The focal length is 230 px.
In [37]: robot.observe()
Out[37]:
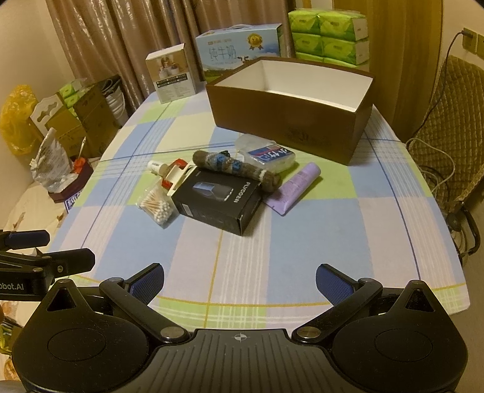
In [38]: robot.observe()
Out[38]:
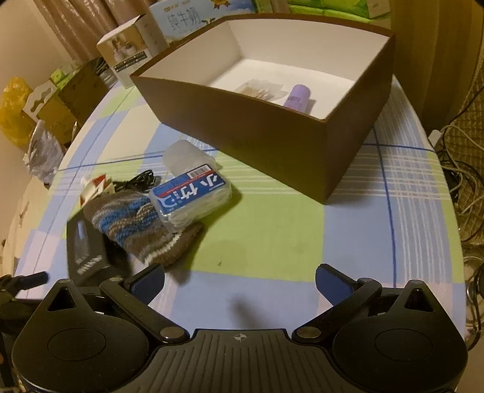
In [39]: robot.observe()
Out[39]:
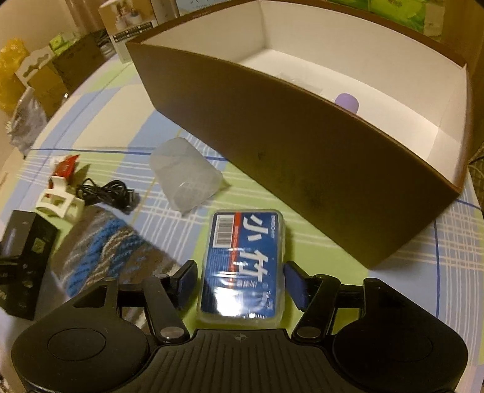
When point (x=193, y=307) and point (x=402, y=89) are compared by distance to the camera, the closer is point (x=193, y=307).
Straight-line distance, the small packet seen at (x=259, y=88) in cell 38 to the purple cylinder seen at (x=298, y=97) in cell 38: 83 millimeters.
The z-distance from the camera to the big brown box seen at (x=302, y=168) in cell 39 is 145 millimeters.
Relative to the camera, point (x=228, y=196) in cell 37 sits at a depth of 345 millimeters.
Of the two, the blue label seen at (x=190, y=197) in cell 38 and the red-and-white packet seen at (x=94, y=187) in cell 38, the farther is the red-and-white packet.
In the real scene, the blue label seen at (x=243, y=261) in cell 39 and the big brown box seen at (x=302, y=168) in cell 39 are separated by 69 millimeters, point to point.
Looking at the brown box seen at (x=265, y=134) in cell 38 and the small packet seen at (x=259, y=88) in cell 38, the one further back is the small packet.
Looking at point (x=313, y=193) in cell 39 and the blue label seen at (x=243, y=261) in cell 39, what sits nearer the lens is the blue label seen at (x=243, y=261) in cell 39.
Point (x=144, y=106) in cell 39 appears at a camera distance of 328 millimeters.
